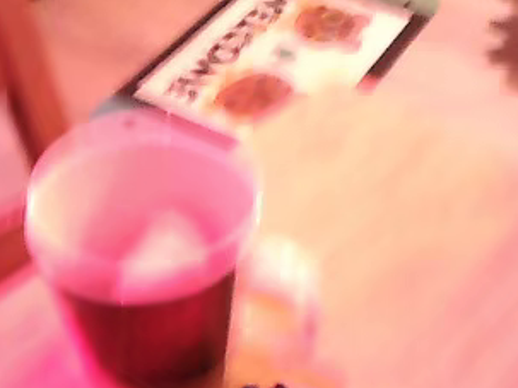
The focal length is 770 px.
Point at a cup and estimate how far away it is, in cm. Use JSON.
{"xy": [144, 207], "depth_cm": 30.8}
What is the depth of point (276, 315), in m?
0.330
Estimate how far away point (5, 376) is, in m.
0.309
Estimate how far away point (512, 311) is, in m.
0.331
